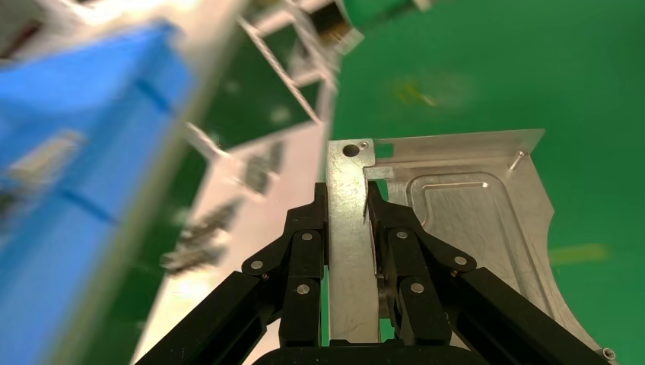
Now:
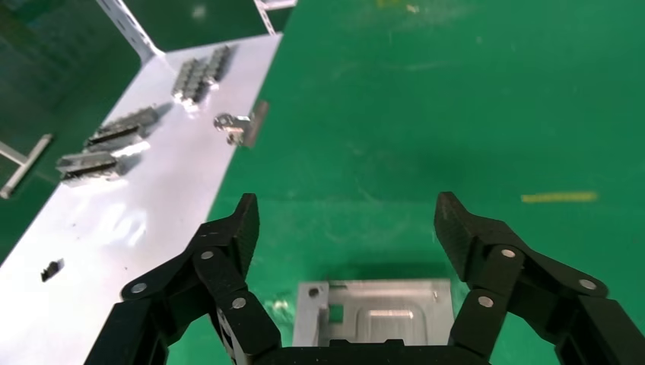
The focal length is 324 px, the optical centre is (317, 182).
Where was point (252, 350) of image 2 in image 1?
on the gripper
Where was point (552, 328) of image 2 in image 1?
on the gripper
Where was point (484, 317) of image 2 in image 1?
on the gripper
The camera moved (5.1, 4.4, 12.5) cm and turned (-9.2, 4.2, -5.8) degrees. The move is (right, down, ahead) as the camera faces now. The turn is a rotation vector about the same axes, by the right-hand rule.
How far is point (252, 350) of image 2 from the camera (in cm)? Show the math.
Match in image 1: it moves with the camera, so can't triangulate
Estimated depth: about 7.8 cm
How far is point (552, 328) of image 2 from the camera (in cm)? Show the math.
Match in image 1: it moves with the camera, so can't triangulate
Estimated depth: about 10.4 cm
